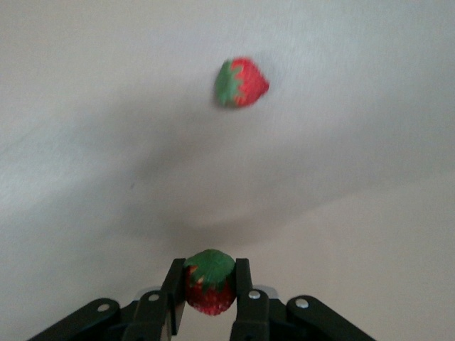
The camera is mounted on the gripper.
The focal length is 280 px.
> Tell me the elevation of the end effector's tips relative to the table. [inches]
2.9
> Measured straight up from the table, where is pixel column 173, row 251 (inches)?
0.0
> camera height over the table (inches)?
8.4
